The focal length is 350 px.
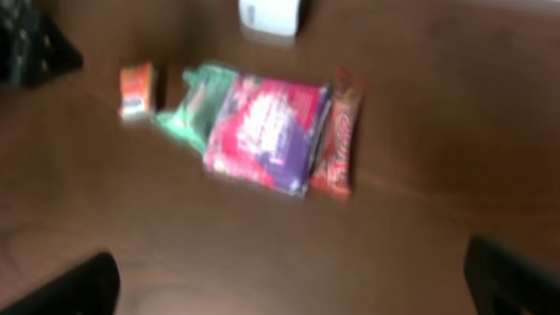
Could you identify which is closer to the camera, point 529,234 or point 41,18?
point 41,18

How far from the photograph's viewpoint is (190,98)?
0.445 meters

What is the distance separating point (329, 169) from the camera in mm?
401

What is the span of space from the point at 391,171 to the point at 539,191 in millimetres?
167

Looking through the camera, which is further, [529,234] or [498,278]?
[529,234]

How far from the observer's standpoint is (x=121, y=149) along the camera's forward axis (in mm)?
483

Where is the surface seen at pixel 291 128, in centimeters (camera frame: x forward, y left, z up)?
(39.7, -1.3, 3.4)

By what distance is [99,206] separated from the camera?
461mm

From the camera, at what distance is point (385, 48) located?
1.574 ft

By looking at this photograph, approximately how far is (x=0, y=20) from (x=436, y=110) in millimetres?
459

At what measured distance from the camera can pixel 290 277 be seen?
404 mm

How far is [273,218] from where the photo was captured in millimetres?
427

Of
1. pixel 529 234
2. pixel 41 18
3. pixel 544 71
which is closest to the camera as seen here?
pixel 41 18

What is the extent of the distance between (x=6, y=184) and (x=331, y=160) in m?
0.459

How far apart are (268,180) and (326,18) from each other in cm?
27.2

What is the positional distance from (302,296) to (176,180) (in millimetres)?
215

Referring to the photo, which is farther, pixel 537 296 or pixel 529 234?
pixel 529 234

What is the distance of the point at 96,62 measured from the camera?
0.537 metres

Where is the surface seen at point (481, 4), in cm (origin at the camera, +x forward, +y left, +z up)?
(48.1, -29.0, 21.9)

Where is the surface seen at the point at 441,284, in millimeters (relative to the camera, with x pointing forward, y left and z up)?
(381, -178, -139)

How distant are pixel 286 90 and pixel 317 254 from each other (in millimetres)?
197

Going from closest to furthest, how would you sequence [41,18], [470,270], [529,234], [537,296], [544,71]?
[537,296]
[470,270]
[41,18]
[529,234]
[544,71]

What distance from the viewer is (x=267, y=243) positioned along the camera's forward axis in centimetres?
41.9
